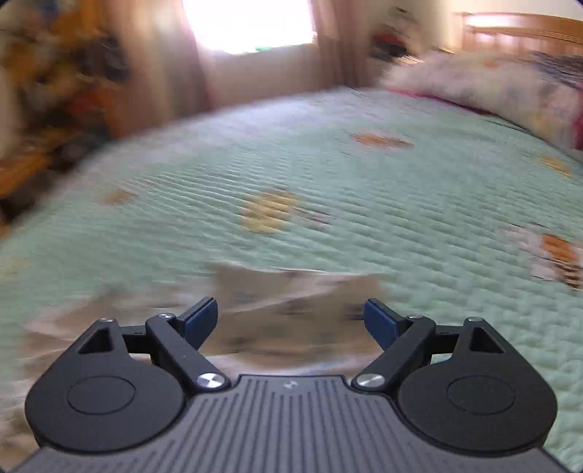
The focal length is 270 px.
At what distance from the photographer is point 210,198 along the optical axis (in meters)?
0.402

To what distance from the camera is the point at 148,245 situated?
1.048ft

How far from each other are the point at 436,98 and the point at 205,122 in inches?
38.88

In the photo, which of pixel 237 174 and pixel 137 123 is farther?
pixel 137 123

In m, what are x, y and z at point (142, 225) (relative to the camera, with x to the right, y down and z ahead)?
(-0.226, -0.016, 0.370)

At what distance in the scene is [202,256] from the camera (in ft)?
0.923

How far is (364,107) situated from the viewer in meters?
0.822

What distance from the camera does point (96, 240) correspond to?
14.24 inches

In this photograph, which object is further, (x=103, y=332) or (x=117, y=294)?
(x=117, y=294)

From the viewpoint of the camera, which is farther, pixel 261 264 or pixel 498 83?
pixel 498 83

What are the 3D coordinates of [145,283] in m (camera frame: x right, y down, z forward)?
(-0.153, 0.050, 0.254)

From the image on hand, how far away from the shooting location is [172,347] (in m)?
0.068

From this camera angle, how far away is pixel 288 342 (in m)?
0.171

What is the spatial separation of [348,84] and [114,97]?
180.6cm

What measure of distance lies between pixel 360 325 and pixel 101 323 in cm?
15.1

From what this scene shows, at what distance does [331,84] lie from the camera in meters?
1.866

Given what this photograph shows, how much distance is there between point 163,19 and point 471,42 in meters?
2.110
